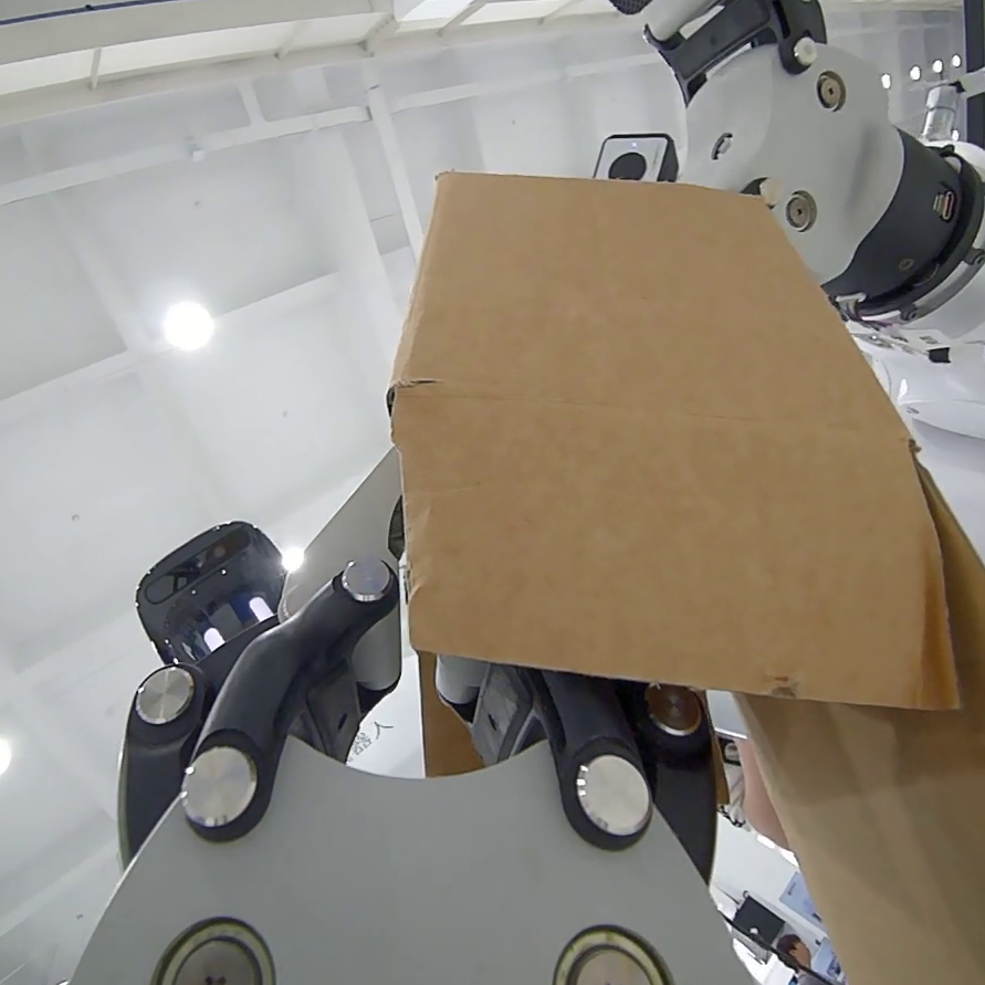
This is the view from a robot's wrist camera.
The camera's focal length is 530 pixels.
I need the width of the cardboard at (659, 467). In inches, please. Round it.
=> roughly 3in
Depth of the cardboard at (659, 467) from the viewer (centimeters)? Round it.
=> Maybe 7cm.
